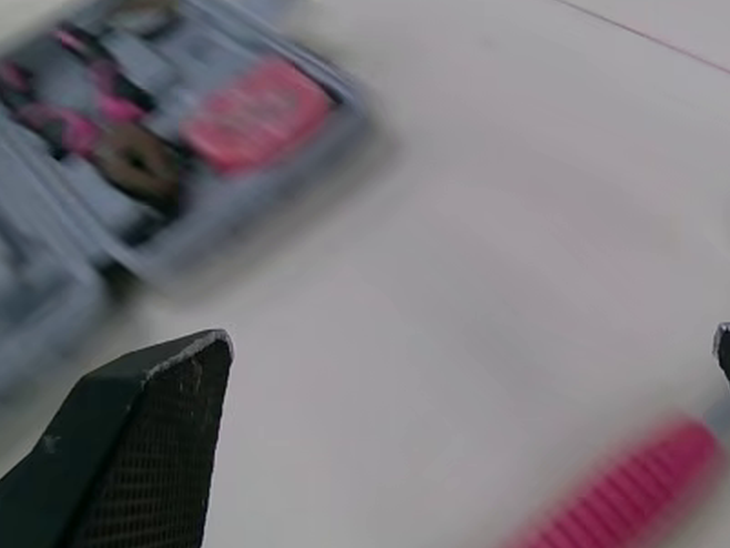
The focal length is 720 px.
How far is it from the spot at pixel (150,115) over to the spot at pixel (246,170)?
1) 114mm 2) 173mm 3) 74mm
3
Which one is less deep in the scene, the spot at pixel (621,425) or the spot at pixel (150,115)?
1) the spot at pixel (621,425) 2) the spot at pixel (150,115)
1
Which one is closer to the lens, the spot at pixel (650,421) or the spot at pixel (246,170), in this image?
1) the spot at pixel (246,170) 2) the spot at pixel (650,421)
2
Determine the additional camera distance of the spot at pixel (108,162) over the spot at pixel (270,279).
1) 21mm 2) 11mm 3) 6mm 4) 42mm
4
